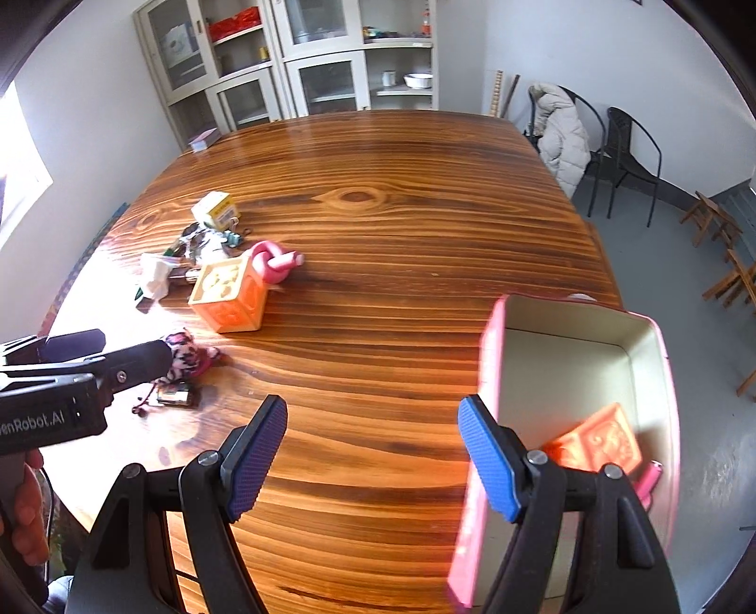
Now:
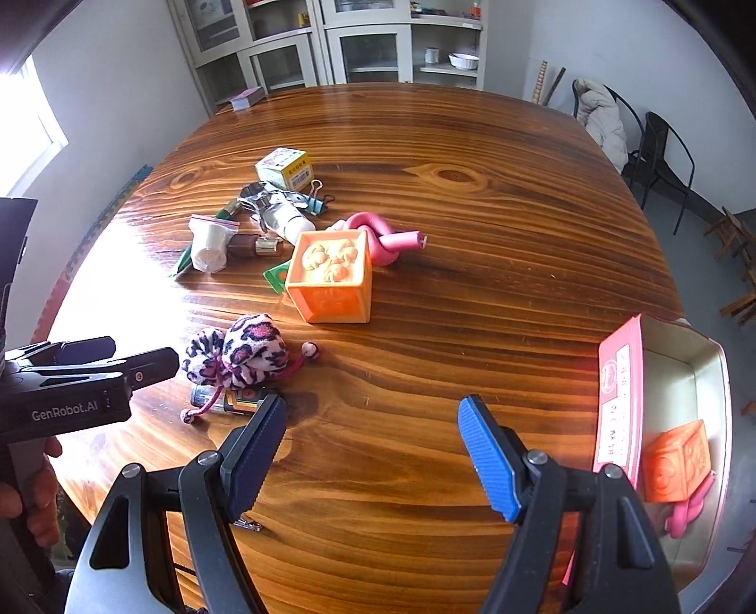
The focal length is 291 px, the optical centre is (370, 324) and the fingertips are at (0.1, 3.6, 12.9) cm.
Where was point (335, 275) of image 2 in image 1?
[221, 293]
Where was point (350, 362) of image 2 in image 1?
[242, 361]
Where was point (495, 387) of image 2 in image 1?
[356, 378]
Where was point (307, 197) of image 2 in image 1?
[228, 233]
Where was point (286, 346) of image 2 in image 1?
[195, 350]
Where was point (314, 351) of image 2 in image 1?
[216, 353]
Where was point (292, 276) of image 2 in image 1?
[195, 295]
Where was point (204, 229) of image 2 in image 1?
[152, 265]
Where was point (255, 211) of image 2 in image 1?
[187, 248]
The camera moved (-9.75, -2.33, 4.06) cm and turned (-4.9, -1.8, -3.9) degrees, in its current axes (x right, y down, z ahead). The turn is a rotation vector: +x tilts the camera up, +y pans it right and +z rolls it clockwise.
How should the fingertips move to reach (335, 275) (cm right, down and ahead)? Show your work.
Match in image 1: (221, 293)
Lens distortion: too large to triangulate
Depth by eye ≈ 19.0 cm
Right of the camera = (x - centre x) * depth / focal length = (335 - 370) * 19.0 / 291 = -2.3 cm
Down from the camera = (y - centre y) * depth / focal length = (275 - 324) * 19.0 / 291 = -3.2 cm
From the fingertips = (right, down, depth) - fingertips = (-2.3, -3.2, 19.0) - (0.1, 3.6, 12.9) = (-2.4, -6.8, 6.1) cm
Between the fingers? no
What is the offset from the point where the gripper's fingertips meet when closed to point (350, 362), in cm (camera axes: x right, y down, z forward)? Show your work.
Match in image 1: (242, 361)
Lens distortion: too large to triangulate
Depth by eye ≈ 21.5 cm
Right of the camera = (x - centre x) * depth / focal length = (350 - 370) * 21.5 / 291 = -1.5 cm
Down from the camera = (y - centre y) * depth / focal length = (362 - 324) * 21.5 / 291 = 2.8 cm
From the fingertips = (right, down, depth) - fingertips = (-1.5, 2.8, 21.5) - (0.1, 3.6, 12.9) = (-1.6, -0.8, 8.6) cm
Between the fingers? no
